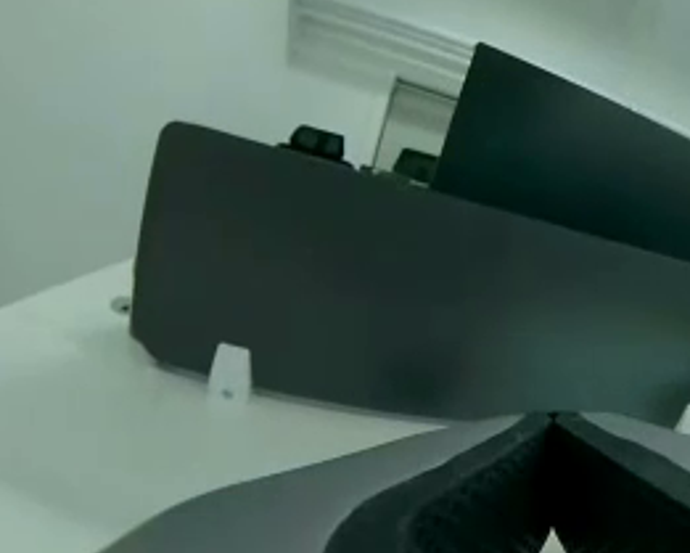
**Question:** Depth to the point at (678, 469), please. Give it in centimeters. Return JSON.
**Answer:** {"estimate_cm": 5.5}

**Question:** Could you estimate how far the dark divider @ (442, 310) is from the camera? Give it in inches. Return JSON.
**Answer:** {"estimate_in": 16.0}

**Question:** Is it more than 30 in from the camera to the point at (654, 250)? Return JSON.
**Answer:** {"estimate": false}

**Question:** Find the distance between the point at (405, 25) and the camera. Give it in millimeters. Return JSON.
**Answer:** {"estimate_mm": 2618}

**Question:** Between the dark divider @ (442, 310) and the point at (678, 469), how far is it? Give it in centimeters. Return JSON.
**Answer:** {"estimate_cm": 35.2}

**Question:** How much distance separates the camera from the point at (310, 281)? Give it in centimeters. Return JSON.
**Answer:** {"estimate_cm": 41.3}

